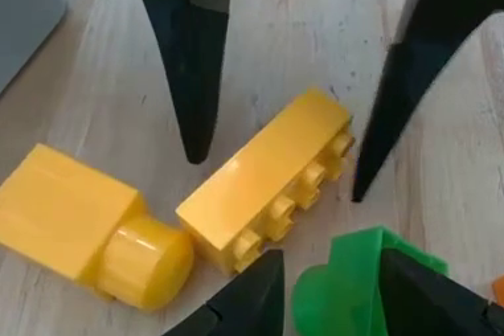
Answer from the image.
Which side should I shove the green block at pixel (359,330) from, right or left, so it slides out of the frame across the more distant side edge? right
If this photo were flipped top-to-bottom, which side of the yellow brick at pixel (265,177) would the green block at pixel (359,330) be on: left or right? right
